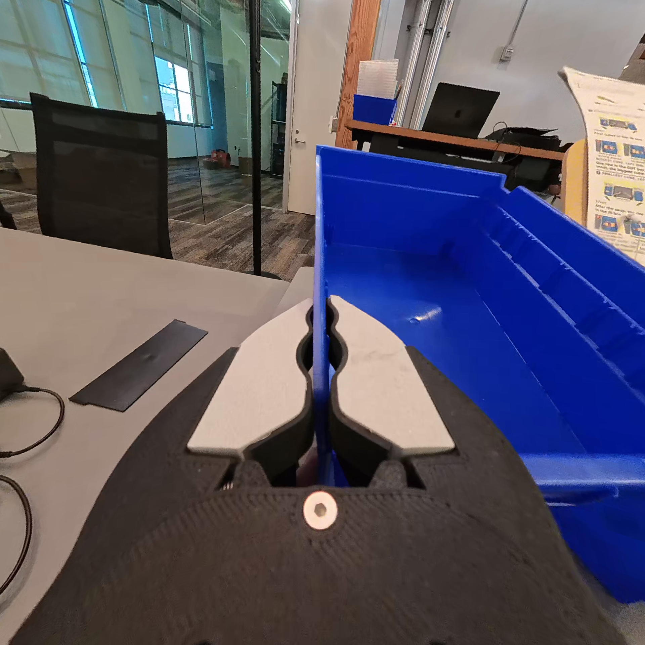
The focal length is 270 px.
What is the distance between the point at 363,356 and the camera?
90 mm

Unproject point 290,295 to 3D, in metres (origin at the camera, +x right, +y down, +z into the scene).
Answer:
(-0.065, -0.054, 0.546)

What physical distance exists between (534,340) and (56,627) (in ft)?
0.959

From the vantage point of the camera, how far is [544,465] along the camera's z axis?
110 mm

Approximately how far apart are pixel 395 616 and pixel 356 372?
0.052 m

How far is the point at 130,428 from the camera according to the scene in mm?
323

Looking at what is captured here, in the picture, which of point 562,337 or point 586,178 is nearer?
point 562,337

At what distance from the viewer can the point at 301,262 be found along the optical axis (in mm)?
2518

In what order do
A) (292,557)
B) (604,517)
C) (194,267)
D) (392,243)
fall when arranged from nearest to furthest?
(292,557) < (604,517) < (392,243) < (194,267)

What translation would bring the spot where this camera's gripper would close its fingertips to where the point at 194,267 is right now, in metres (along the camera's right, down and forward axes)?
(-0.325, -0.128, 0.545)

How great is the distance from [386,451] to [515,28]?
5.090 meters

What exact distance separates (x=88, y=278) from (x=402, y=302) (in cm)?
66.1

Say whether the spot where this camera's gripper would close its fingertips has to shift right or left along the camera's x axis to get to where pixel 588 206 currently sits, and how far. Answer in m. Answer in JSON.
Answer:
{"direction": "right", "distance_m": 0.392}

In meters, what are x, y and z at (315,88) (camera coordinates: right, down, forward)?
(-0.087, -2.817, 3.263)

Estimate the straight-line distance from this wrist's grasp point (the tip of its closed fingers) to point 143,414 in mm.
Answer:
325

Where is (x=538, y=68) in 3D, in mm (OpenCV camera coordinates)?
(2599, -3060, 3258)

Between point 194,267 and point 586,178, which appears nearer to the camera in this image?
point 586,178

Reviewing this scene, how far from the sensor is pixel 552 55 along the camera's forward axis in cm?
318.2

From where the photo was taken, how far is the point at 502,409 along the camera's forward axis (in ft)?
0.668

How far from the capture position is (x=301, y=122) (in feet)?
11.398

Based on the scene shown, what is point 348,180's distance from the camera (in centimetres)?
28.8

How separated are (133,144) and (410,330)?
3.297 ft

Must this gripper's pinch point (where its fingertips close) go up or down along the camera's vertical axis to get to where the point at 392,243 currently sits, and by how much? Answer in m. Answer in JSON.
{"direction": "up", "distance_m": 0.090}

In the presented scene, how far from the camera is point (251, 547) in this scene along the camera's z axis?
1.75 inches

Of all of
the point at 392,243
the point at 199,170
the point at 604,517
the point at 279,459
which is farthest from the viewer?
the point at 199,170

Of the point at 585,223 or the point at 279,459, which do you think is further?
the point at 585,223

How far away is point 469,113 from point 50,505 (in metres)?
2.012
